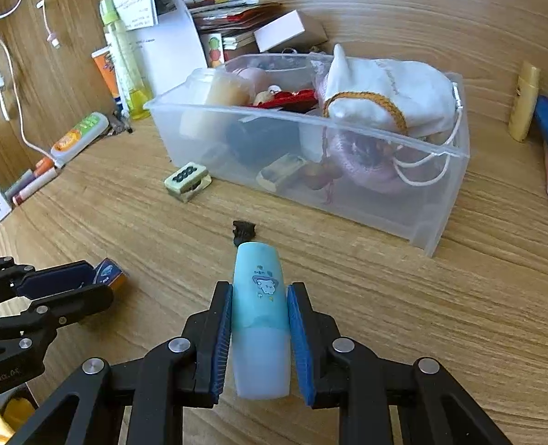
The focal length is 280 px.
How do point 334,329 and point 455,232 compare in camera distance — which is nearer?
point 334,329

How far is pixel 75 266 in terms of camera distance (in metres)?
0.16

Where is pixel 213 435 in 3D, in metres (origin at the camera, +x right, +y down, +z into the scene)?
(-0.028, 0.104, 0.107)

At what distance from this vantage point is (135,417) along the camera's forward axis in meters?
0.05

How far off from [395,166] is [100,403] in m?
0.16

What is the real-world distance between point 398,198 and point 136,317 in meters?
0.18

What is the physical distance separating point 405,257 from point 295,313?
0.10 metres

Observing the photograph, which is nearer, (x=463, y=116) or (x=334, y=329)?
(x=334, y=329)

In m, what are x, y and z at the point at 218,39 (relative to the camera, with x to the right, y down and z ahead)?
(-0.068, -0.238, 0.308)

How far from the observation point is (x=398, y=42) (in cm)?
29.6

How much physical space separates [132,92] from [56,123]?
15.0 centimetres

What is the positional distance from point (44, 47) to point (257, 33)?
1.143ft

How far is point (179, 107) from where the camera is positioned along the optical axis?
0.20 metres

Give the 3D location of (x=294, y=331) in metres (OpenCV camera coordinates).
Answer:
(0.008, 0.040, 0.099)

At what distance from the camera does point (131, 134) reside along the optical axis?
0.37 m

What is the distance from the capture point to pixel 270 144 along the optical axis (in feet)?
0.60

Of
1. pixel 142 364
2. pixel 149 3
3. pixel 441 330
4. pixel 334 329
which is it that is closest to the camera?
pixel 142 364

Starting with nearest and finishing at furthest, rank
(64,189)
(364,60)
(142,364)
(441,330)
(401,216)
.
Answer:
1. (142,364)
2. (441,330)
3. (401,216)
4. (364,60)
5. (64,189)

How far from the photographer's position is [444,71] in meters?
0.29

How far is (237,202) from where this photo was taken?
22.6 cm

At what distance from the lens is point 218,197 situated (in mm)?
234

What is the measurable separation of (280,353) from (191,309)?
0.08 meters
